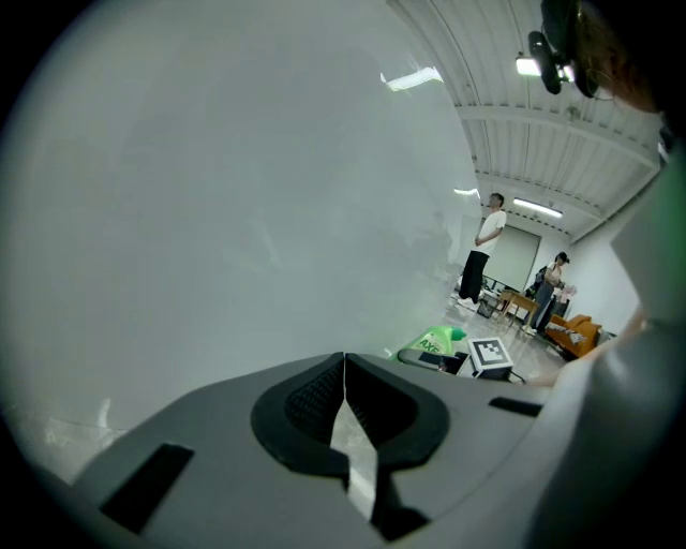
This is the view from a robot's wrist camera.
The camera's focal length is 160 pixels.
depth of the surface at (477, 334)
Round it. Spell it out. Ninety centimetres
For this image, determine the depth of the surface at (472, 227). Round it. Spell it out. Fifty-one centimetres
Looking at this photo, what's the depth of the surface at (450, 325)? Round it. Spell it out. Ninety centimetres
